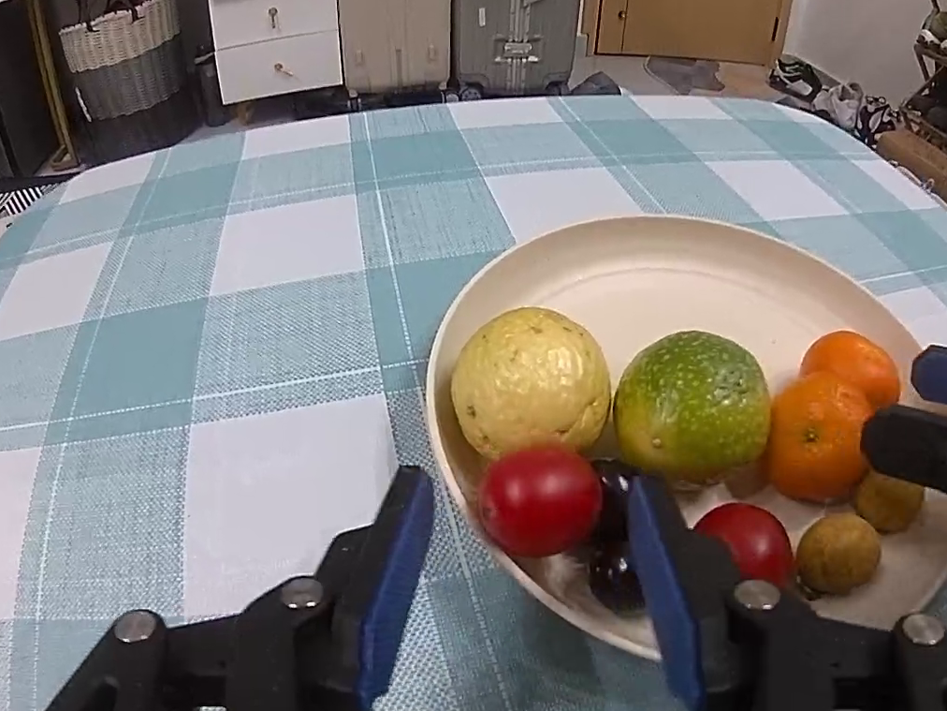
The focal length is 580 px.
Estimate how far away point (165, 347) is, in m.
0.212
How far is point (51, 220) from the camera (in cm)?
28.2
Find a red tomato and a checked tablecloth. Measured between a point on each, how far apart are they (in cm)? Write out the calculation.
Red tomato: pixel (539, 499), depth ≈ 13.0 cm
Checked tablecloth: pixel (172, 310), depth ≈ 22.9 cm
Difference across the image ≈ 17.4 cm
Depth difference = 22.9 − 13.0 = 9.9 cm
Straight-line distance = √(difference across the image² + depth difference²) = √(17.4² + 9.9²) = 20.0 cm
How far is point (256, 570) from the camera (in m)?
0.150
